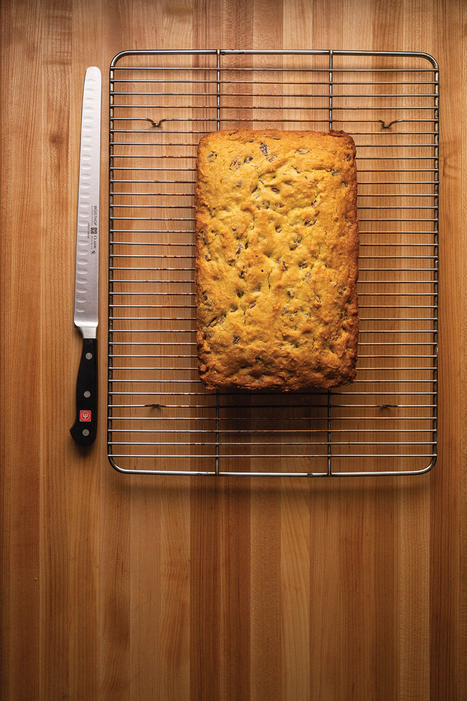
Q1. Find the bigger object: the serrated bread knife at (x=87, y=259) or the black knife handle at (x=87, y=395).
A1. The serrated bread knife is larger.

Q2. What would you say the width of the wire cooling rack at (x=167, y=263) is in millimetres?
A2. About 329 mm across.

